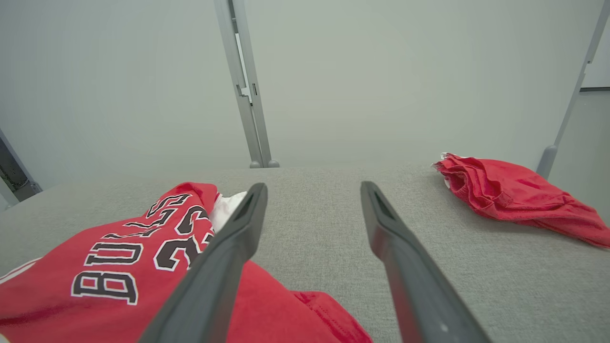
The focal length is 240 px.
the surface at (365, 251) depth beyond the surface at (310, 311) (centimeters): 7.7
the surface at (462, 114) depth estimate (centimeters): 71.7
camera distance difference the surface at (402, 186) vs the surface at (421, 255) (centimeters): 30.6
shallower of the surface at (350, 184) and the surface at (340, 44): surface at (350, 184)
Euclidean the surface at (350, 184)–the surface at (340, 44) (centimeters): 45.5
